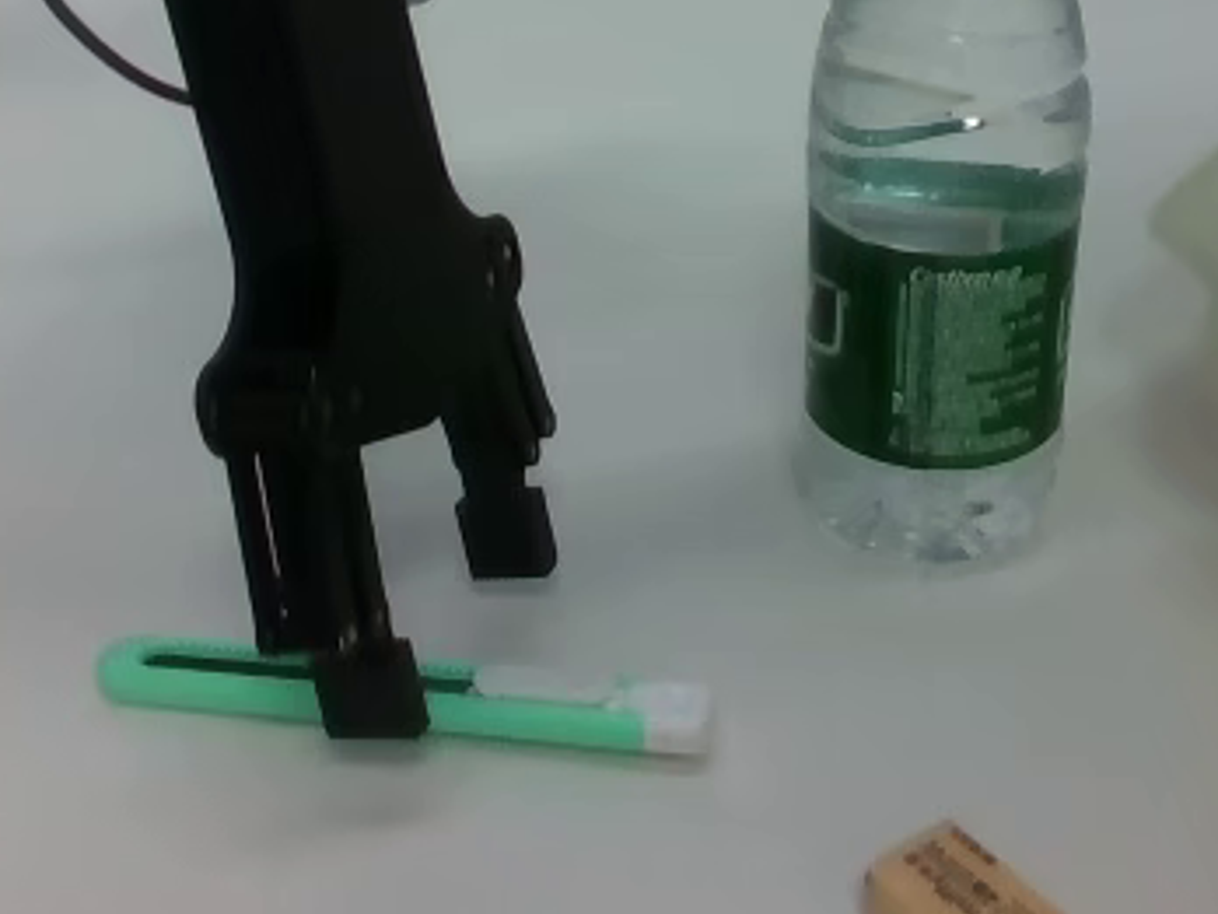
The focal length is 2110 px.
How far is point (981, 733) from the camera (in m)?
0.43
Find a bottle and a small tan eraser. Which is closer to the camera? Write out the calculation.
Bottle: pixel (946, 89), depth ≈ 42.8 cm
Small tan eraser: pixel (953, 912), depth ≈ 36.8 cm
Comparison: 36.8 < 42.8
Closer: small tan eraser
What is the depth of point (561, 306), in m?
0.58
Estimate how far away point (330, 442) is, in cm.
37.1
